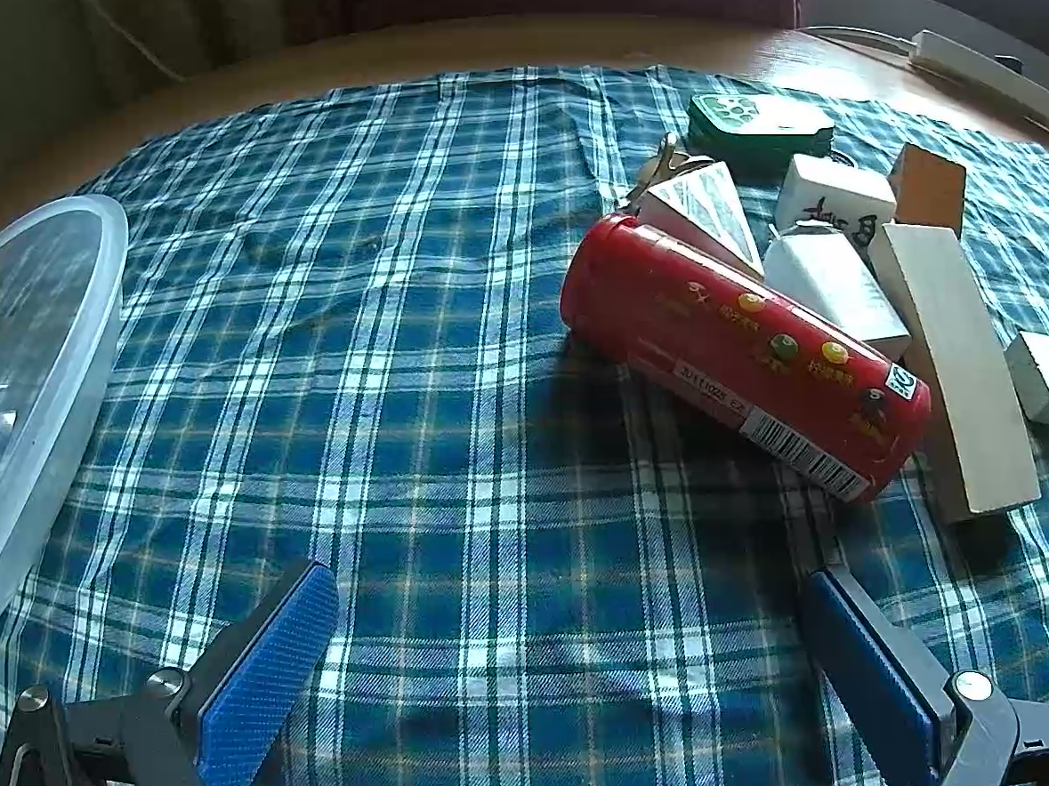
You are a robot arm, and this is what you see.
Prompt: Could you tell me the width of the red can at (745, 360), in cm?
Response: 3.1 cm

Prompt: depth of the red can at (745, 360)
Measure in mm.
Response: 111 mm

